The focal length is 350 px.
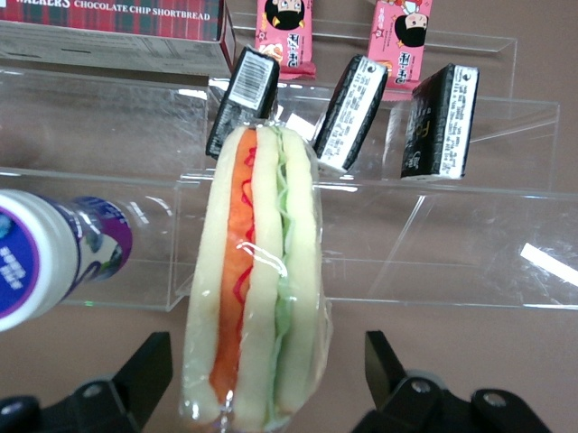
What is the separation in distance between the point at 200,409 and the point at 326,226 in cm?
13.2

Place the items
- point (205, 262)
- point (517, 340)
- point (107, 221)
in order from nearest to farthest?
point (205, 262)
point (107, 221)
point (517, 340)

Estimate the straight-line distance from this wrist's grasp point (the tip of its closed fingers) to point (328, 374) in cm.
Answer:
25.0

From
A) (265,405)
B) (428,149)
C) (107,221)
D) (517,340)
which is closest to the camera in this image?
(265,405)

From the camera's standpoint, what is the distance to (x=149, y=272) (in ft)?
0.698

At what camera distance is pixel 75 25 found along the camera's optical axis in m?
0.240

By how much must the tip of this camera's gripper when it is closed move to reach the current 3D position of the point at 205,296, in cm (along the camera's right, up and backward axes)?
(-2.5, 2.2, 1.8)

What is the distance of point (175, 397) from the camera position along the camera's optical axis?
1.195ft

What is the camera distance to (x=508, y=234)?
226mm

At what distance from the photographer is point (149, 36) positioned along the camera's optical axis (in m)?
0.244

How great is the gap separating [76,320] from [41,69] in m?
0.251

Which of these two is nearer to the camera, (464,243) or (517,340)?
(464,243)

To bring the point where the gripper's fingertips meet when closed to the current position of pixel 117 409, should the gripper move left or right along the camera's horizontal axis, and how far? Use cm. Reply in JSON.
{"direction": "left", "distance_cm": 3.5}

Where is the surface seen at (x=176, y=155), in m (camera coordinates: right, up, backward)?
(-0.116, 0.061, -0.346)

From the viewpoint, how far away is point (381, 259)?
0.224 meters

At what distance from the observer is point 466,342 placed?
0.379 metres

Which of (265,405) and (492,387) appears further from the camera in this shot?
(492,387)

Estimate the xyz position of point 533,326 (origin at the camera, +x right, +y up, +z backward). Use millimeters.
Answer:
(267, -122, -383)

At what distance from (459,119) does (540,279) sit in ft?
0.390

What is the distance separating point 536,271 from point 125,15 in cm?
33.0

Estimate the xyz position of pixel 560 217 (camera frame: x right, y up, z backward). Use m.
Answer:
(0.176, -0.001, -0.227)

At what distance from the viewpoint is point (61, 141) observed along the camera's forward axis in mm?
342

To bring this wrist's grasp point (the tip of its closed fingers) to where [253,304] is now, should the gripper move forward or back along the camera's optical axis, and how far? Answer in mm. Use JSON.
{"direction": "back", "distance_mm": 21}

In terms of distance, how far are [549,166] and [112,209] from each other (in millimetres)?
427

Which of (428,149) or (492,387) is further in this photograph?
(492,387)

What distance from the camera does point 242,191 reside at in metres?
0.166

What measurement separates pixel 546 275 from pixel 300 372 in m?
0.198
